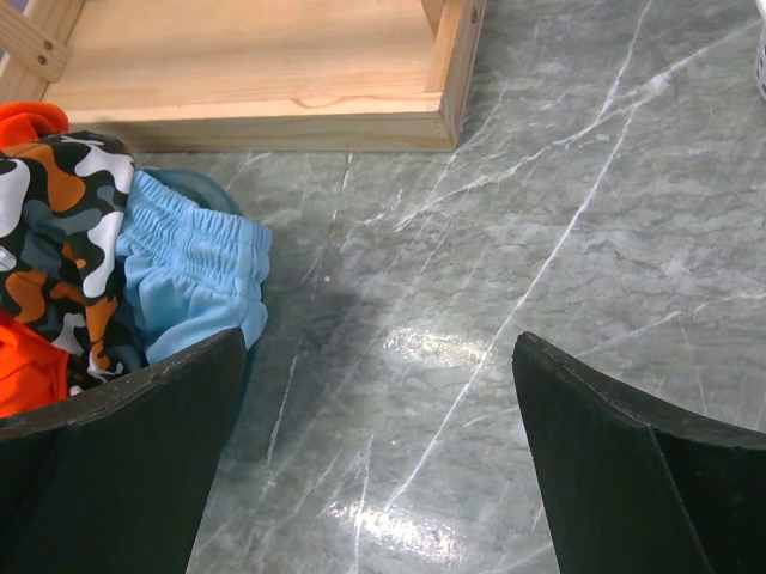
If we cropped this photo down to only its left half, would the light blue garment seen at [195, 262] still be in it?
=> yes
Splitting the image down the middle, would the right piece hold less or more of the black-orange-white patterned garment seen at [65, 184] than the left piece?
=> less
